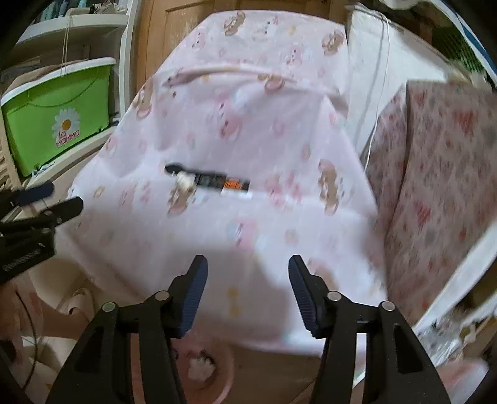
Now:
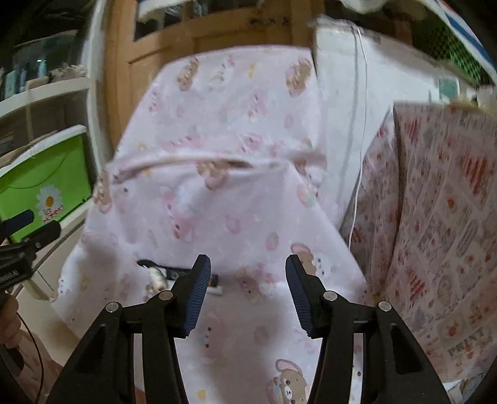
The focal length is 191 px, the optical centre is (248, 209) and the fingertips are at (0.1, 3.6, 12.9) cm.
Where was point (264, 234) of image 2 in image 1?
[300, 144]
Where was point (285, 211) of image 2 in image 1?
[318, 129]
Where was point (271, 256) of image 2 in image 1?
[303, 167]
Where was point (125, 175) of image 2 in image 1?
[179, 78]
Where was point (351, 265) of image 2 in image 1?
[366, 192]
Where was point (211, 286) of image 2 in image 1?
[243, 191]
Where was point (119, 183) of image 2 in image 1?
[169, 87]
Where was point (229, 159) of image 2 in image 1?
[283, 76]
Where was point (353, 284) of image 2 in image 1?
[367, 211]
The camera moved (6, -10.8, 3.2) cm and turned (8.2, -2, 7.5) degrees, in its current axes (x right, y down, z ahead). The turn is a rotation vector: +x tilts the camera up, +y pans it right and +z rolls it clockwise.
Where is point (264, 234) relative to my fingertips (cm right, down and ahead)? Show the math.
Same point in image 1: (300, 144)
Lens distortion: too large to triangulate
Estimated depth ≈ 25.6 cm
Right of the camera = (x - centre x) * depth / focal length = (264 - 248) * 25.6 / 191 = 2.1 cm
Down from the camera = (y - centre y) * depth / focal length = (234 - 209) * 25.6 / 191 = 3.4 cm
Offset = (right, down, depth) - fingertips = (2.1, 3.4, 25.6) - (0.1, 3.6, 12.9) = (2.0, -0.2, 12.7) cm
Between the fingers? no
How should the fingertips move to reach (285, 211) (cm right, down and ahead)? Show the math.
Same point in image 1: (318, 129)
Lens distortion: too large to triangulate
Estimated depth ≈ 26.2 cm
Right of the camera = (x - centre x) * depth / focal length = (285 - 248) * 26.2 / 191 = 5.1 cm
Down from the camera = (y - centre y) * depth / focal length = (211 - 209) * 26.2 / 191 = 0.3 cm
Offset = (right, down, depth) - fingertips = (5.1, 0.3, 26.2) - (0.1, 3.6, 12.9) = (5.0, -3.3, 13.3) cm
Between the fingers? no
